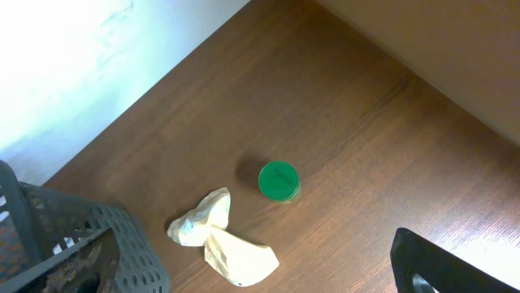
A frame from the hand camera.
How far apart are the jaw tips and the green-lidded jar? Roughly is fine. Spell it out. Thirty-four centimetres
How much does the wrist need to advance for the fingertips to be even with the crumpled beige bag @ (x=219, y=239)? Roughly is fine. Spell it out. Twenty-seven centimetres
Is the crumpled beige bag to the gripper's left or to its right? Left
